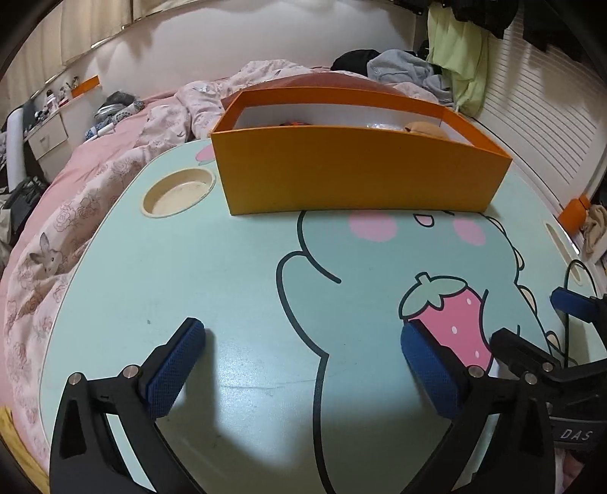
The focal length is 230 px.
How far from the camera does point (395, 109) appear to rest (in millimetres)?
209

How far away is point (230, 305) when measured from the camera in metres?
0.122

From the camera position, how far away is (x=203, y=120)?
458 millimetres

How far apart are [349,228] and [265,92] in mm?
165

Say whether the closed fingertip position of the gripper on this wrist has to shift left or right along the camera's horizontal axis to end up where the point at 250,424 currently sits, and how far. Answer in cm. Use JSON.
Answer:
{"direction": "left", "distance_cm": 2.3}

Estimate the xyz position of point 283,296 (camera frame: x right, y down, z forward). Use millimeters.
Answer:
(-10, 23, 126)

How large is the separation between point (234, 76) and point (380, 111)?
77.4 centimetres

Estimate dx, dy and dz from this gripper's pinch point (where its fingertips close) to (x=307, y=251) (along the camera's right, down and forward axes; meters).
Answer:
(0.003, -0.037, 0.015)

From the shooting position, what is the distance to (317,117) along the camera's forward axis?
0.217 meters

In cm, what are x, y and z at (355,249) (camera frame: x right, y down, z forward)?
(3.4, -0.3, 14.7)

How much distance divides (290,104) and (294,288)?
0.189m

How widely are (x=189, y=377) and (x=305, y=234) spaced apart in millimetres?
112

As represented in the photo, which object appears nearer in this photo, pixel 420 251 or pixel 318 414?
pixel 318 414

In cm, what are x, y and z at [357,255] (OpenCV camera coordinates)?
(3.5, 0.0, 14.4)

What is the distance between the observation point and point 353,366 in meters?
0.101

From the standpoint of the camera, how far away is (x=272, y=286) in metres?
0.130

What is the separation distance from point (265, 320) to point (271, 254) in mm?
44

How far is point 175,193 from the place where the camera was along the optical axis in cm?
19.7

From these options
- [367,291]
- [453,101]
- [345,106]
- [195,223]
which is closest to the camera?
[367,291]

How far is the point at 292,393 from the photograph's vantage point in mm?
93

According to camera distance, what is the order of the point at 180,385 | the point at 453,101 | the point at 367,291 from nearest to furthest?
the point at 180,385
the point at 367,291
the point at 453,101

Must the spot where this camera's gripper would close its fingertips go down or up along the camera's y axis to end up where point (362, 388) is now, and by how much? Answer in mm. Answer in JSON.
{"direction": "down", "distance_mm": 28}

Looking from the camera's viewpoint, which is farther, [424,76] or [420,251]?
[424,76]

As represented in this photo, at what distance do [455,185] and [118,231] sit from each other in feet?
0.939

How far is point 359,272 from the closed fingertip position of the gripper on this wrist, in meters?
0.042

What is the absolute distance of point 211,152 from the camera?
0.239 m

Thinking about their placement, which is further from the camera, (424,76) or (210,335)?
(424,76)
